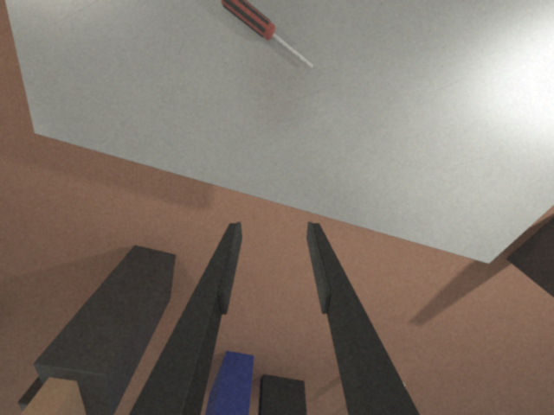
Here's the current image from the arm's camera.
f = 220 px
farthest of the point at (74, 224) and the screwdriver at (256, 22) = point at (74, 224)
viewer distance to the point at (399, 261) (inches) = 52
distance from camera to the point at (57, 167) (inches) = 41
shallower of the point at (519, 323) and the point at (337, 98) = point at (337, 98)
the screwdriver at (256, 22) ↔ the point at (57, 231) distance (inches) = 62
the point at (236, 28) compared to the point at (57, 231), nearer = point at (236, 28)
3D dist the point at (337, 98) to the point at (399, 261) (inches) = 50
